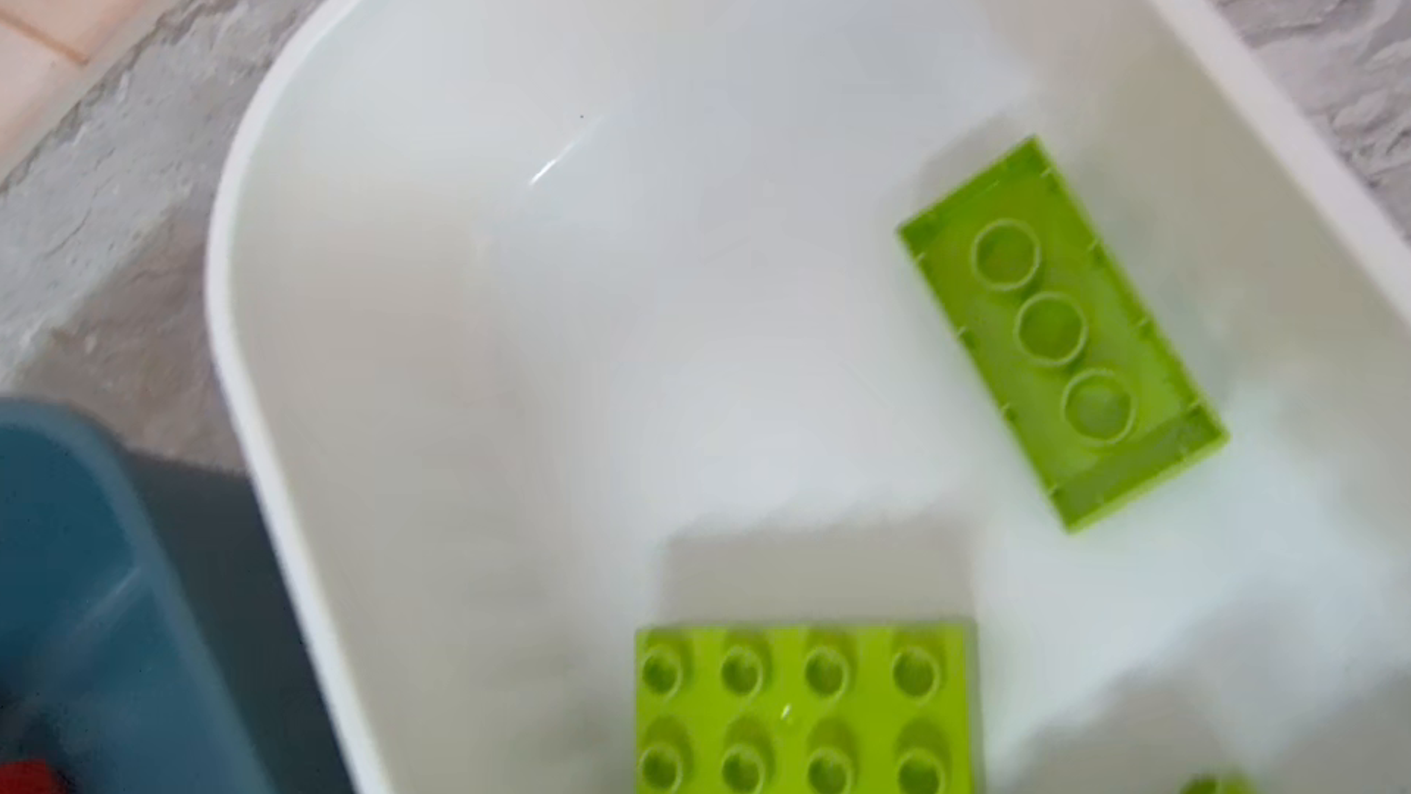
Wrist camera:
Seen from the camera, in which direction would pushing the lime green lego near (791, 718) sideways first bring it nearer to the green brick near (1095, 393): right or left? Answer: right
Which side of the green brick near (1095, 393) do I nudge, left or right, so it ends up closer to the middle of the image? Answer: right
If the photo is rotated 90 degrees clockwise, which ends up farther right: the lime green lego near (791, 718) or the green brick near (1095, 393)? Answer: the green brick
